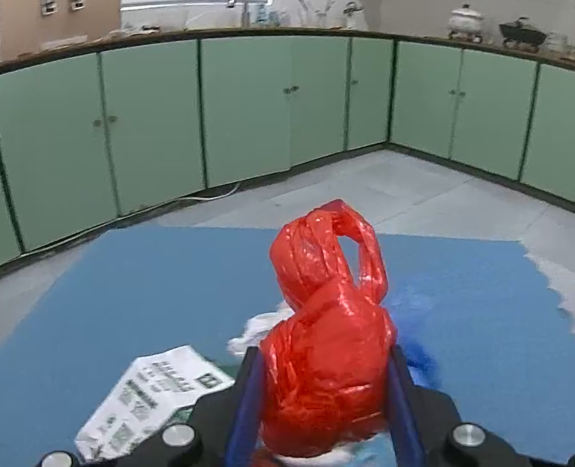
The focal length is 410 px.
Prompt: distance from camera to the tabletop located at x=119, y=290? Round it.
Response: approximately 40 centimetres

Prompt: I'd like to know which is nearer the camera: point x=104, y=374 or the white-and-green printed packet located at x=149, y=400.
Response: the white-and-green printed packet located at x=149, y=400

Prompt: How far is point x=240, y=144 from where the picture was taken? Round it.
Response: approximately 191 centimetres

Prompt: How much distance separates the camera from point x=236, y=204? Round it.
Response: approximately 185 centimetres

